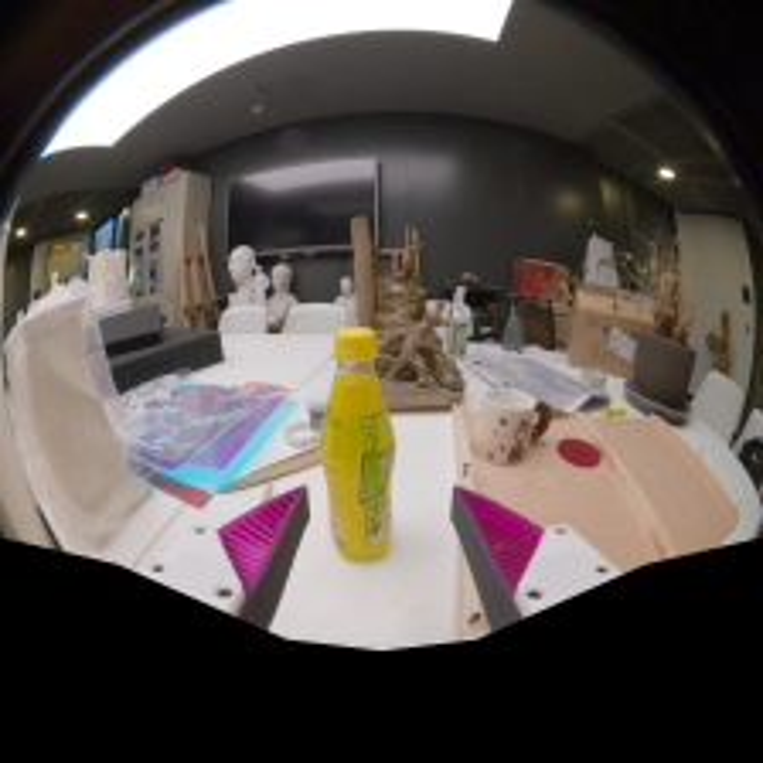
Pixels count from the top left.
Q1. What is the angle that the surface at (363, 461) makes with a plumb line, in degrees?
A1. 5

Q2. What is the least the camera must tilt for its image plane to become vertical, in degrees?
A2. 21

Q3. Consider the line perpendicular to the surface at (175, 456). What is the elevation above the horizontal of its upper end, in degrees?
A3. 88

